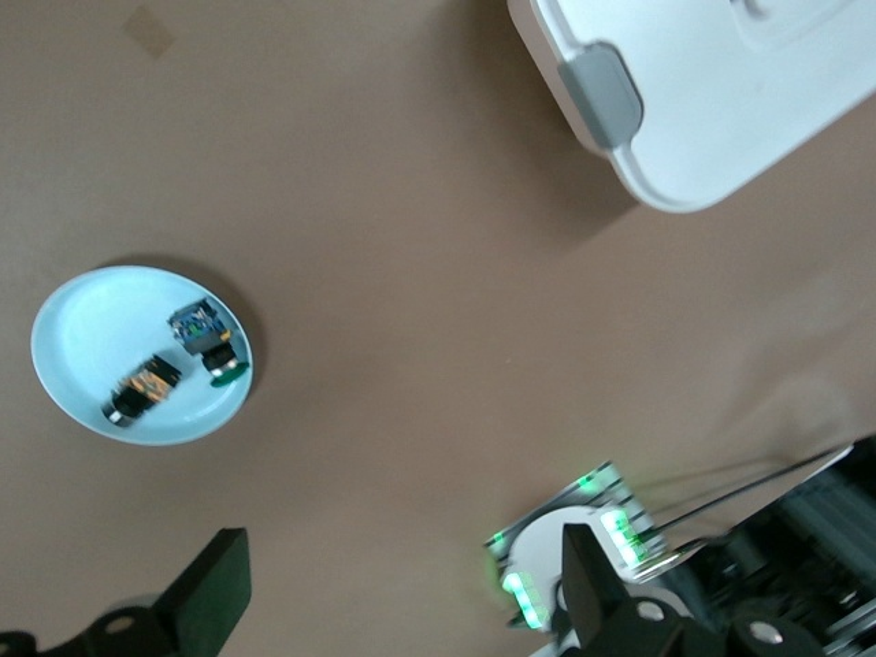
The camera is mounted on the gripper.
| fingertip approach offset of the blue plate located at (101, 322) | 0.321 meters |
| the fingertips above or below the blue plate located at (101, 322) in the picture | Below |
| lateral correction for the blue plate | Left |
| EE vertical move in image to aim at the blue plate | Up |
